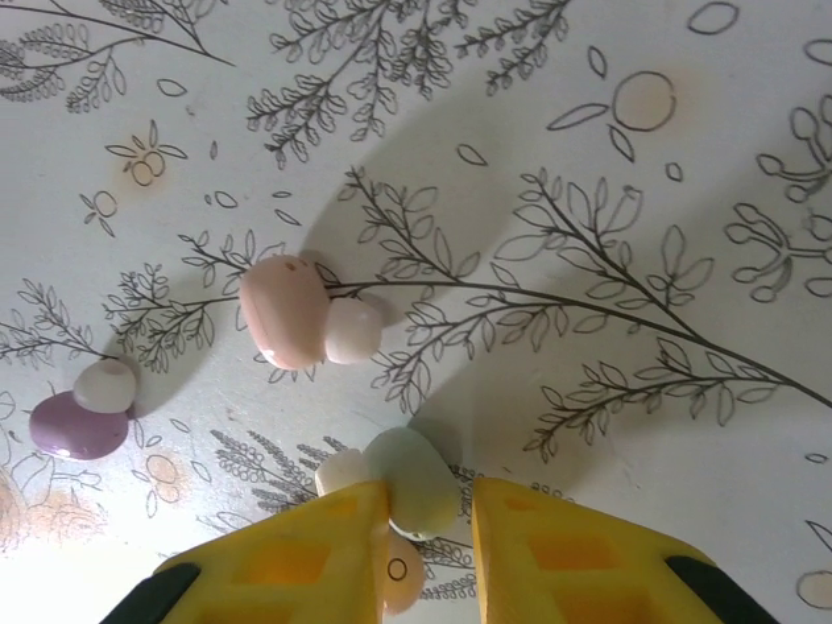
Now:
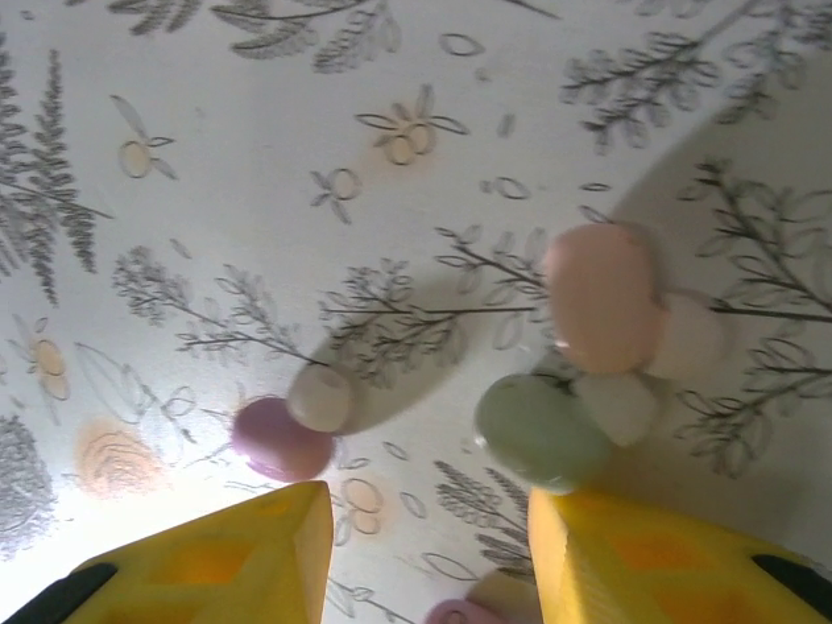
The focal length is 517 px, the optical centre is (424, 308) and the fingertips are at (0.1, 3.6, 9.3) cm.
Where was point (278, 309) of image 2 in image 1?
[71, 313]
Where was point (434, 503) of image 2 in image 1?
[217, 467]
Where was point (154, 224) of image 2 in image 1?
out of view
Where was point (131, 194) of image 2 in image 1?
out of view
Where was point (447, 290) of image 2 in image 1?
[194, 286]
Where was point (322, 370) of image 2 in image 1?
[110, 362]
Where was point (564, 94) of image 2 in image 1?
[249, 123]
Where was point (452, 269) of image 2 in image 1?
[195, 268]
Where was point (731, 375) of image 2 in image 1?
[398, 333]
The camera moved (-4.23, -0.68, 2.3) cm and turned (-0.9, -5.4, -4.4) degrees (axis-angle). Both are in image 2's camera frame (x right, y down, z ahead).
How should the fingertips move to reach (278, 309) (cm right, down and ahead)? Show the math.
Match in image 1: (71, 313)
Lens distortion: small
Without the rotation = (71, 313) rotated by (0.9, 5.4, 4.4) degrees = (139, 281)
Parallax in x = 139 − 278 = -139 px
Pixels from centre = 139 − 424 = -285 px
Depth = (focal length × move right − pixels from centre × move ahead) / parallax = (517 × (-4.23) − (-285) × 2.3) / (-139) = (-2186.91 − (-655.5)) / (-139) = -1531.41 / (-139) = 11.0 cm
Right of the camera = (x − centre x) × depth / focal length = (278 − 424) × 11.0 / 517 = -3.1 cm
Down from the camera = (y − centre y) × depth / focal length = (309 − 308) × 11.0 / 517 = 0.0 cm
Offset = (right, down, depth) − fingertips = (-3.1, 0.0, 11.0) − (0.1, 3.6, 9.3) = (-3.2, -3.6, 1.7) cm
Between the fingers? no
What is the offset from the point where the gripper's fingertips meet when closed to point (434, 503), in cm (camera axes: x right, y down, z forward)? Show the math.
Match in image 1: (217, 467)
Lens distortion: small
Without the rotation = (217, 467) rotated by (0.9, 5.4, 4.4) degrees = (262, 439)
Parallax in x = 262 − 434 = -172 px
Pixels from centre = 262 − 424 = -162 px
Depth = (focal length × move right − pixels from centre × move ahead) / parallax = (517 × (-4.23) − (-162) × 2.3) / (-172) = (-2186.91 − (-372.6)) / (-172) = -1814.31 / (-172) = 10.5 cm
Right of the camera = (x − centre x) × depth / focal length = (434 − 424) × 10.5 / 517 = 0.2 cm
Down from the camera = (y − centre y) × depth / focal length = (503 − 308) × 10.5 / 517 = 4.0 cm
Offset = (right, down, depth) − fingertips = (0.2, 4.0, 10.5) − (0.1, 3.6, 9.3) = (0.1, 0.4, 1.2) cm
Between the fingers? maybe
